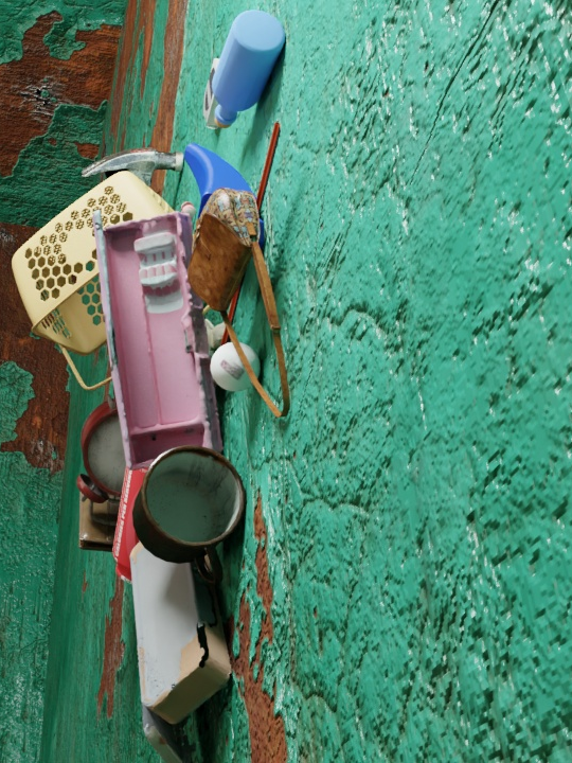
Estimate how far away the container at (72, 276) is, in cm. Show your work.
Edge pixels: (32, 330), (163, 199)
Real size ≈ 19.3 cm
Size in pixels = √((163 - 32)² + (330 - 199)²) = 185 px
Focal length ≈ 970 px
Depth = focal length × real size / size in pixels = 970 × 19.3 / 185 = 101.2 cm
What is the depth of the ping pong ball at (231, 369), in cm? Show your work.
Edge pixels: (230, 341), (230, 392)
Real size ≈ 4.1 cm
Size in pixels = 392 - 341 = 51 px
Depth = focal length × real size / size in pixels = 970 × 4.1 / 51 = 78.0 cm
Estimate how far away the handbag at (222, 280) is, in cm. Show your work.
Edge pixels: (234, 189), (277, 417)
Real size ≈ 17.8 cm
Size in pixels = √((277 - 234)² + (417 - 189)²) = 232 px
Depth = focal length × real size / size in pixels = 970 × 17.8 / 232 = 74.4 cm
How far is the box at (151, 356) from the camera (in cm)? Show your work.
Edge pixels: (102, 216), (138, 468)
Real size ≈ 22.8 cm
Size in pixels = √((138 - 102)² + (468 - 216)²) = 255 px
Depth = focal length × real size / size in pixels = 970 × 22.8 / 255 = 86.7 cm
